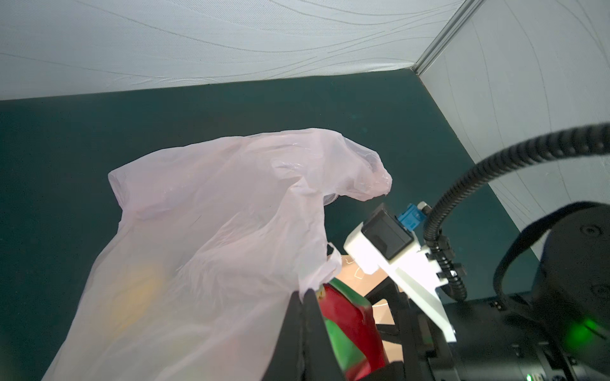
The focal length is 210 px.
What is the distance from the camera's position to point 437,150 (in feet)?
1.895

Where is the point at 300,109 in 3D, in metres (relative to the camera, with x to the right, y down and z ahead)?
(-0.006, -0.165, 0.504)

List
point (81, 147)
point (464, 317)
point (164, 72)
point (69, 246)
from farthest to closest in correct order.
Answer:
point (164, 72) > point (81, 147) > point (69, 246) > point (464, 317)

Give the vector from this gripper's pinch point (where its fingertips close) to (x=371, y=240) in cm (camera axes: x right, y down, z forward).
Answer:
(5.5, -1.0, 7.5)

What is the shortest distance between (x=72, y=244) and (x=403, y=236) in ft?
1.427

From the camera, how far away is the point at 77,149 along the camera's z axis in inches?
13.93

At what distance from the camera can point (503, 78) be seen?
53.4 cm

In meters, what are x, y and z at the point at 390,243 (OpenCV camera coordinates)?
(0.067, 0.042, 0.163)

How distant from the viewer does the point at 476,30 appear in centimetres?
56.0

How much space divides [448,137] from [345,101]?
320 millimetres

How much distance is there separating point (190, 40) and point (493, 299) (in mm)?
532

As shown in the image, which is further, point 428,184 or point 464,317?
point 428,184

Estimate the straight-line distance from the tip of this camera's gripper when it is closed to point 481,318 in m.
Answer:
0.162

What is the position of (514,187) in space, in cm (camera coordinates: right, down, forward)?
(55.5, 0.8, 55.6)

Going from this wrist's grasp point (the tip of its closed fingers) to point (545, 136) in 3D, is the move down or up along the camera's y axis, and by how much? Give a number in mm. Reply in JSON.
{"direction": "up", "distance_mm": 68}

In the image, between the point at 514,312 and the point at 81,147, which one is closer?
the point at 514,312

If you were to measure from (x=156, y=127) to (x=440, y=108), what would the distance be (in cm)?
78.4

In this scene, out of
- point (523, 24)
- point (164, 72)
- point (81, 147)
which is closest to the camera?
point (81, 147)

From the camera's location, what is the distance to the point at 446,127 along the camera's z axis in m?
0.626

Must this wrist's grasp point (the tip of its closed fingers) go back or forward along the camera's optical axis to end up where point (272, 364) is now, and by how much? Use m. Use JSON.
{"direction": "back", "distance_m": 0.034}

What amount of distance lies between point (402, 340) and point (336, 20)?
53.3 cm

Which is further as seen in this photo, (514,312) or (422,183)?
(422,183)

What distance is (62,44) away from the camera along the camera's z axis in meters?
0.323

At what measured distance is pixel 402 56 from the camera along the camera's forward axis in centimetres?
64.1

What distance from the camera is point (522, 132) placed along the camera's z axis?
0.525 meters

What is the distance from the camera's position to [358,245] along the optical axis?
0.175 metres
